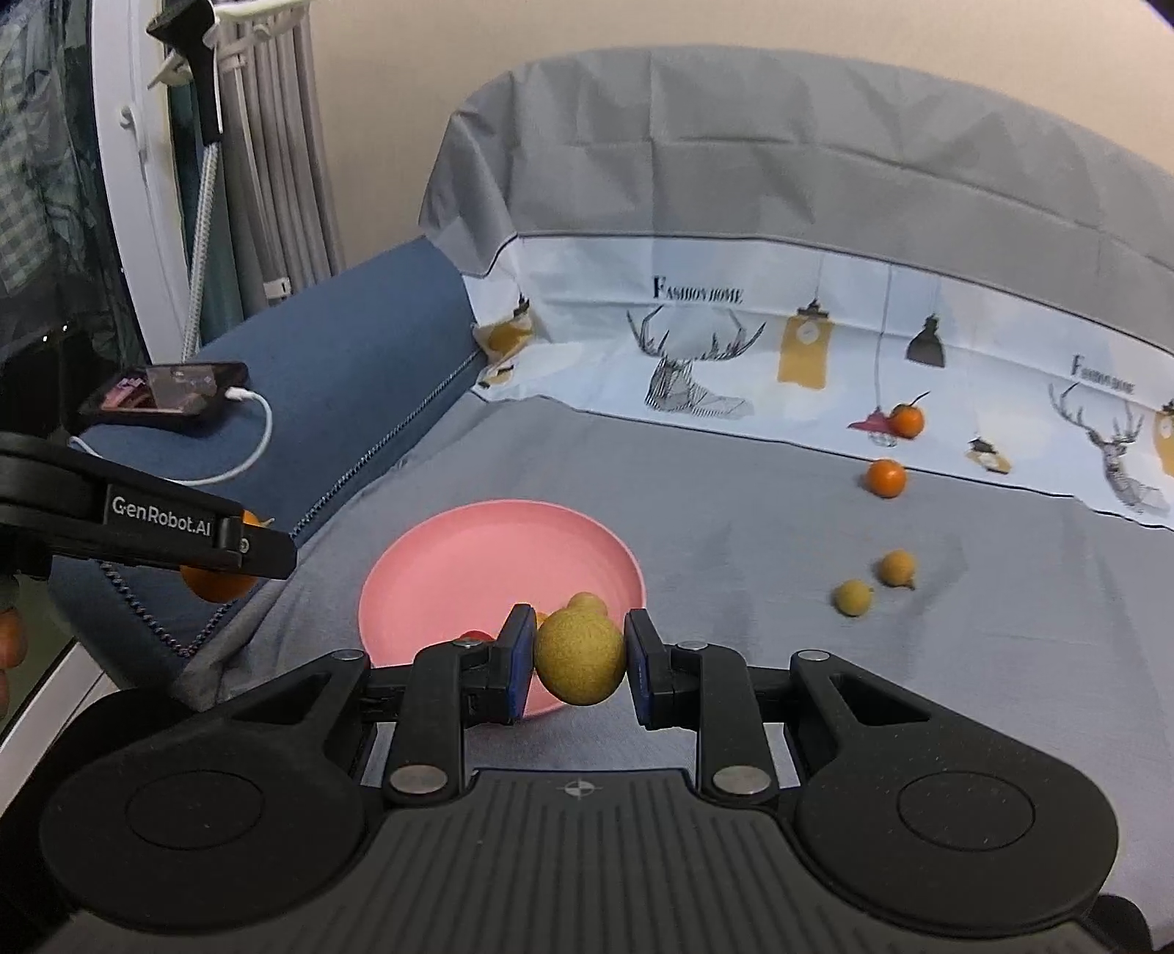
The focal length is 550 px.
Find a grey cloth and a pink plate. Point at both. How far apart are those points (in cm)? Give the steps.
Grey cloth: pixel (1033, 624), depth ≈ 32.6 cm
Pink plate: pixel (458, 571), depth ≈ 40.8 cm
Gap in the image plane ≈ 46.4 cm
Depth gap = 40.8 − 32.6 = 8.2 cm
Straight-line distance = √(gap in the image plane² + depth gap²) = √(46.4² + 8.2²) = 47.1 cm
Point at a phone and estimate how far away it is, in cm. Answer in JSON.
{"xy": [152, 395], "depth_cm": 32.3}
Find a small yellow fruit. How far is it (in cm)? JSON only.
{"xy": [853, 597], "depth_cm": 36.2}
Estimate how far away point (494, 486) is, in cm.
49.8
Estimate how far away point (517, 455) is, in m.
0.536
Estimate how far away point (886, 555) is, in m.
0.392
